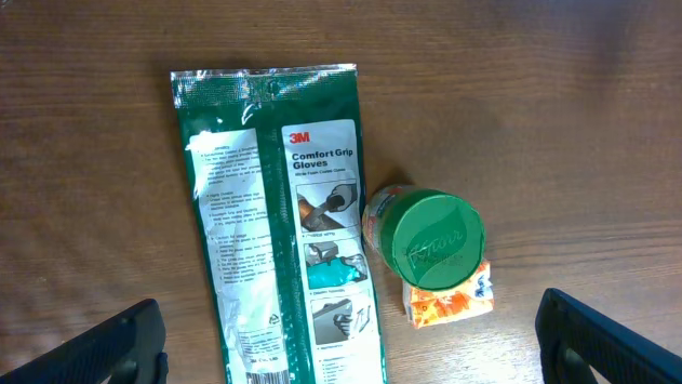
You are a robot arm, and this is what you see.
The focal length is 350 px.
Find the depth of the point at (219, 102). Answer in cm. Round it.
26 cm

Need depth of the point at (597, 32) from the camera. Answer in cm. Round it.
33 cm

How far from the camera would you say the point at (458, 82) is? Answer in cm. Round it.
31 cm

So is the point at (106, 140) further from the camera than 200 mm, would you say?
yes

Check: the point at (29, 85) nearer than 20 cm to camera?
no

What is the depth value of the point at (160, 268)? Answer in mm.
280 mm

